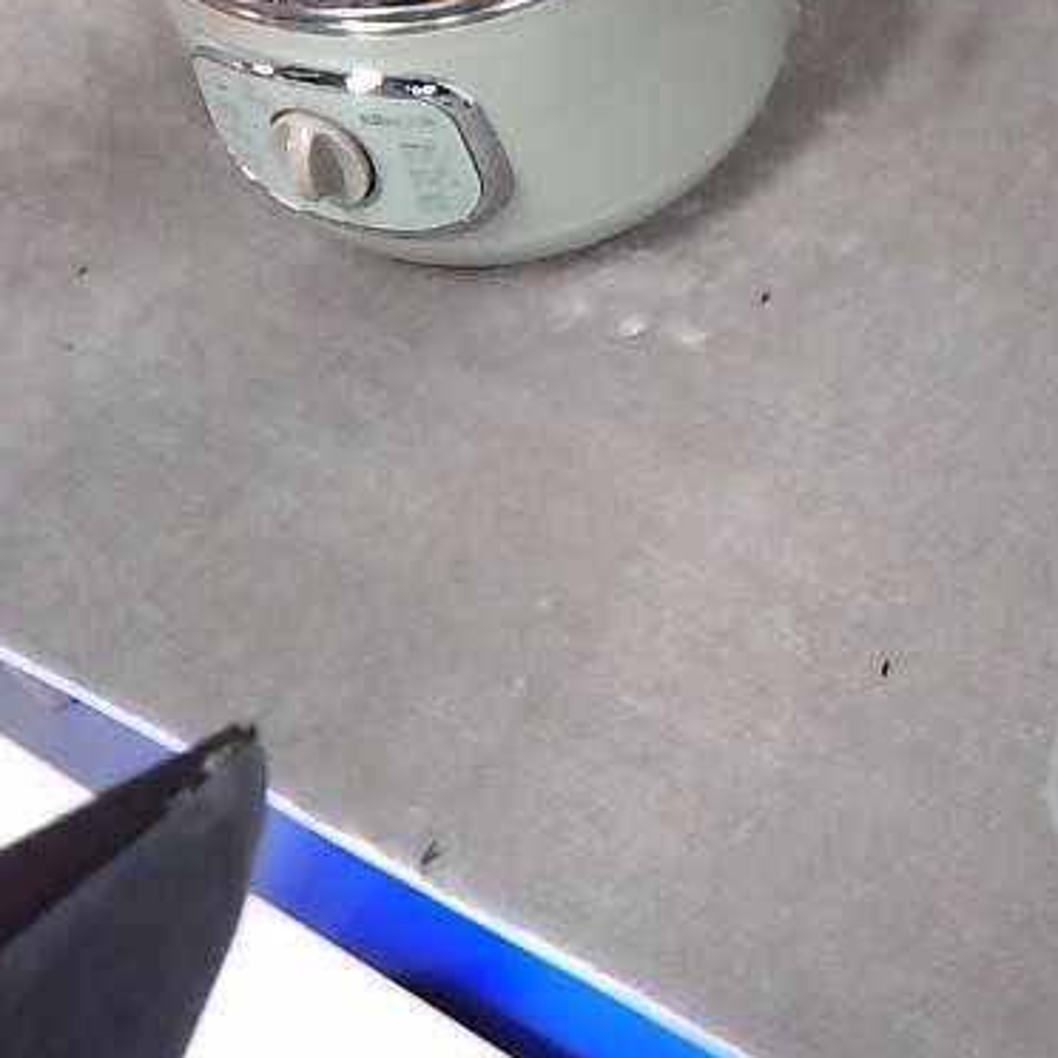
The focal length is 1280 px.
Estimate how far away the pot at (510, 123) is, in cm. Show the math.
Actual size: about 22.2 cm
Edge pixels: (189, 48), (783, 48)
Size in the image = 783 - 189 = 594 px
Depth = focal length * actual size / size in the image = 1280 * 22.2 / 594 = 47.8 cm
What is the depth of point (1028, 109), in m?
0.540
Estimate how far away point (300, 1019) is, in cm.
40.3
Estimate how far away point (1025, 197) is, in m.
0.518
